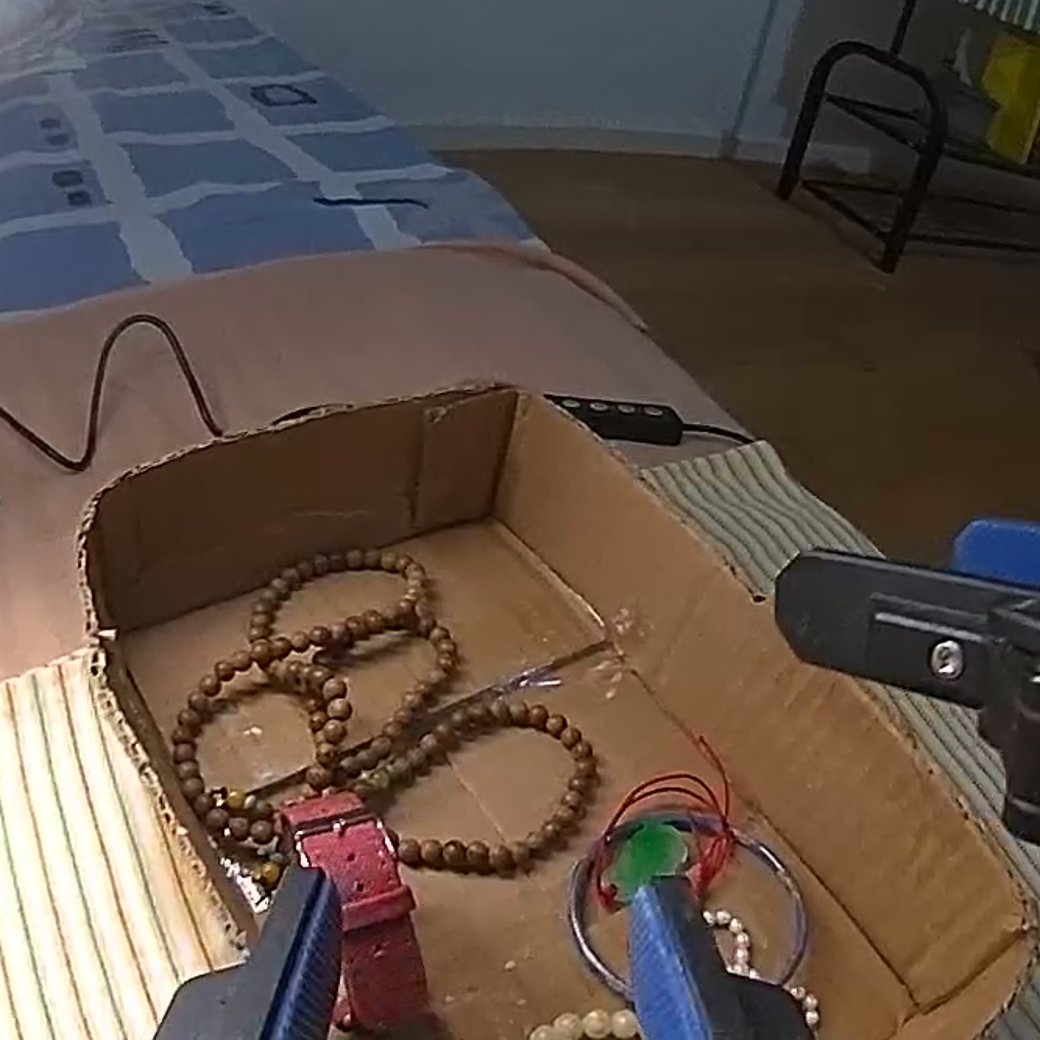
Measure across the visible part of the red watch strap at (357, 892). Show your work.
Real size ≈ 5.7 cm
Edge pixels: (331, 793), (394, 1028)
Apparent size = sqrt((394 - 331)^2 + (1028 - 793)^2) = 243 px
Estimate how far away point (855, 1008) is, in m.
0.25
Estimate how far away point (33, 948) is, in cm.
23.8
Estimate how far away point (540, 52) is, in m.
1.55
